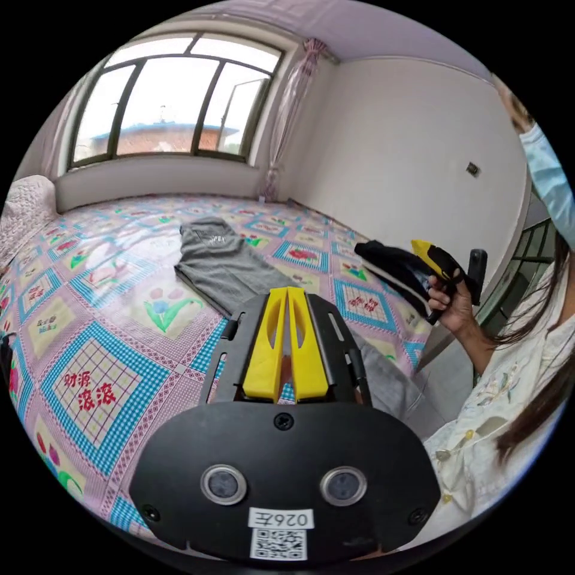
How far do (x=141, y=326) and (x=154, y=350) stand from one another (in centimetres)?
7.2

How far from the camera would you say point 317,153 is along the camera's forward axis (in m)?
1.340

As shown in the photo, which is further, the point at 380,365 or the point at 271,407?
the point at 380,365

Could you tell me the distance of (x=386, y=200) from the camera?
107.7 cm

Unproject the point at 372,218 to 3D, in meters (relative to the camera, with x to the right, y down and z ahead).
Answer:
(0.685, -0.620, 1.224)

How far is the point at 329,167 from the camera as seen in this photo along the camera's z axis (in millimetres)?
1323

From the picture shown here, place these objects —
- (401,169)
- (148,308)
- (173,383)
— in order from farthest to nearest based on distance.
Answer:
1. (401,169)
2. (148,308)
3. (173,383)

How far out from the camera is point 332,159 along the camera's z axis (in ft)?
4.146

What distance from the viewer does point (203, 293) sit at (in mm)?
388

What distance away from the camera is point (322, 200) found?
1.520 metres

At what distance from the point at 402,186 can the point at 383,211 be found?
0.852 feet

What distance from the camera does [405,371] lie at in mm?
353

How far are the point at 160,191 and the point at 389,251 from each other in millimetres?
1809

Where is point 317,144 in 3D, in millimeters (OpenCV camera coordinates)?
(282, -1514, 1299)

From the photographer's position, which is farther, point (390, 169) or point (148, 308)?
point (390, 169)

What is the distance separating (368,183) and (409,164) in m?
0.382

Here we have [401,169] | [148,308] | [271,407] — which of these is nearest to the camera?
[271,407]

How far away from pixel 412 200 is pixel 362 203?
432mm

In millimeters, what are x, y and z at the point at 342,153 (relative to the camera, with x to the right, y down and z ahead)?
(477, -1274, 1174)

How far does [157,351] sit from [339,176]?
1.727m

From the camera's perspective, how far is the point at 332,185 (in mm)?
1376

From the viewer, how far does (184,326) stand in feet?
1.008

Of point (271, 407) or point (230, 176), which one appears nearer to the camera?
point (271, 407)
